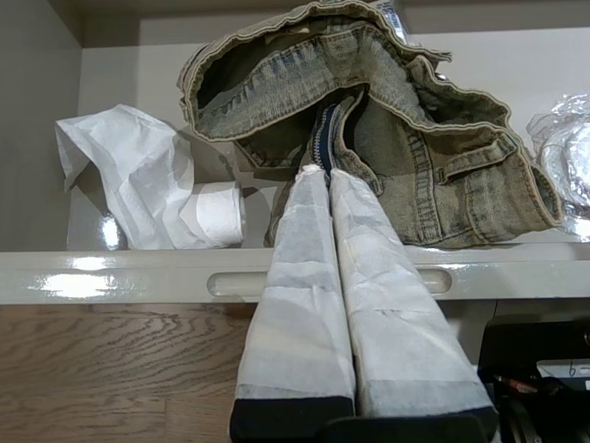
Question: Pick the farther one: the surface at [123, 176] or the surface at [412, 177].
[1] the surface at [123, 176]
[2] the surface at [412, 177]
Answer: [1] the surface at [123, 176]

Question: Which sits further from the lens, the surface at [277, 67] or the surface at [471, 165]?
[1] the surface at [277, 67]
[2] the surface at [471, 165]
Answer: [1] the surface at [277, 67]

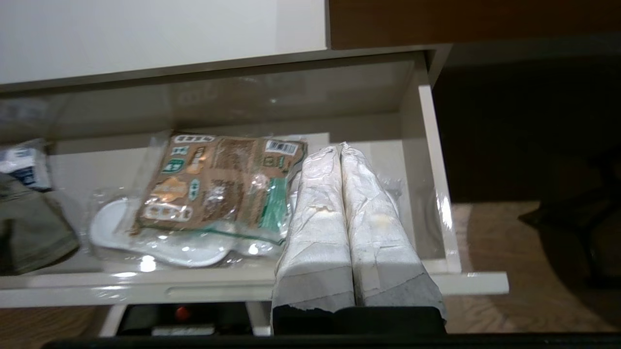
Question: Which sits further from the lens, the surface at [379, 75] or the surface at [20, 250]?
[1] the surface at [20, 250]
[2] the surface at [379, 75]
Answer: [1] the surface at [20, 250]

